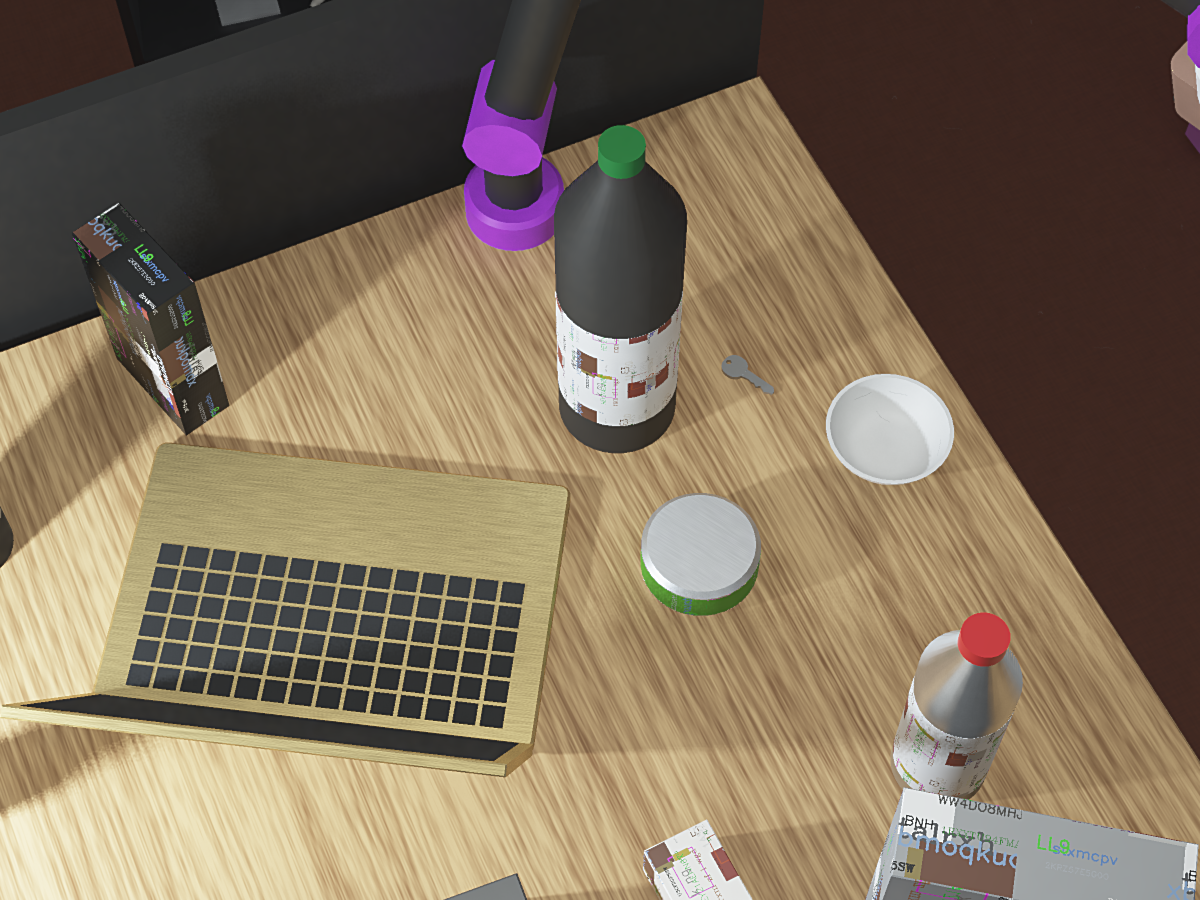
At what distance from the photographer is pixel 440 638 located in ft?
4.909

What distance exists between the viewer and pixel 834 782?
1.457 m

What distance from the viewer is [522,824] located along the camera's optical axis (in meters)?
1.441

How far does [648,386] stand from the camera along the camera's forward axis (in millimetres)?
1515

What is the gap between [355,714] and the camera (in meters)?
1.468

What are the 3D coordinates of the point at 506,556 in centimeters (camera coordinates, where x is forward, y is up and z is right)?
(153.0, -7.6, -6.7)

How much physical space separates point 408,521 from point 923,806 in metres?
0.479

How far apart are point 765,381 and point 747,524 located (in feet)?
0.482

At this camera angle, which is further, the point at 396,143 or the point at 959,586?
the point at 396,143

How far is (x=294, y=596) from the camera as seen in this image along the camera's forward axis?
1512mm

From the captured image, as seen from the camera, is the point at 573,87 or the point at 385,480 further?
the point at 573,87

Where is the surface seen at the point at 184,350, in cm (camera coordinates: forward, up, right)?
(151.3, 7.0, -29.4)

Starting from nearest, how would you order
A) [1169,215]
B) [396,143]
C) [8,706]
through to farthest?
1. [8,706]
2. [396,143]
3. [1169,215]

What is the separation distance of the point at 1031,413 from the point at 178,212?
1346 millimetres

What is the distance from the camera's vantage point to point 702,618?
1519 mm

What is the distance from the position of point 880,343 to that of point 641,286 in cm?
30.1

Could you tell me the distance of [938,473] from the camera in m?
1.579
